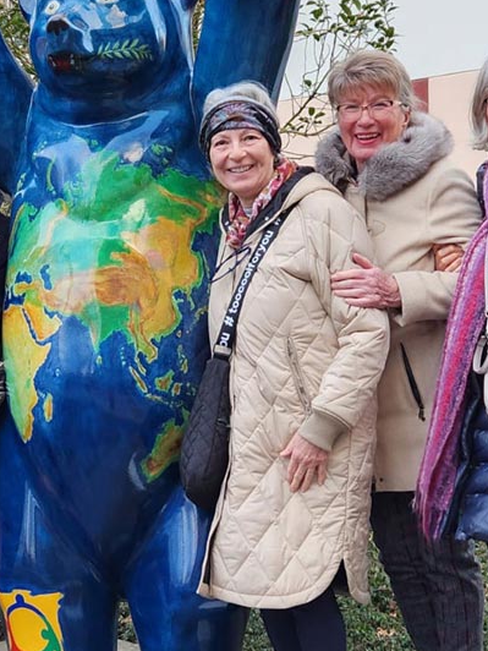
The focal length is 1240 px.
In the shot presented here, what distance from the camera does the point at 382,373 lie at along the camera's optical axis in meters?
2.82

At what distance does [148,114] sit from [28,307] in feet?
1.80

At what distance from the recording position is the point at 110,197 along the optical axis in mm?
2948

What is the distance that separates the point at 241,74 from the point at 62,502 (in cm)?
112

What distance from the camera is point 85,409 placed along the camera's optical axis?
9.46 feet

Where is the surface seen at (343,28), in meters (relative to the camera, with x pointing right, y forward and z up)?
(0.37, 4.79, 1.12)

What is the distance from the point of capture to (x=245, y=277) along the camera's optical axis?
271cm

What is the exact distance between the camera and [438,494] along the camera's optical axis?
266 cm

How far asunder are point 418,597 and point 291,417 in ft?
2.19

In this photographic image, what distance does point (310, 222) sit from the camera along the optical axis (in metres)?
2.70

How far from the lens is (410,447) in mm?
2860

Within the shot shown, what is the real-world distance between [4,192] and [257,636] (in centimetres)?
193

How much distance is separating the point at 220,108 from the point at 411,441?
34.1 inches

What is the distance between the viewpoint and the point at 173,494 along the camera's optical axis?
299cm

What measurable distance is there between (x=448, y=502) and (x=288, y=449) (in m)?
0.36

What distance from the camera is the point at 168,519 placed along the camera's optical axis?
2990mm

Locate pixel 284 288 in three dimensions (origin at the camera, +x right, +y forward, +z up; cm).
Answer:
(9, 266, 8)

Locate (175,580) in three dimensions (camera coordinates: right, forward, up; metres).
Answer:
(-0.16, 2.94, -0.61)
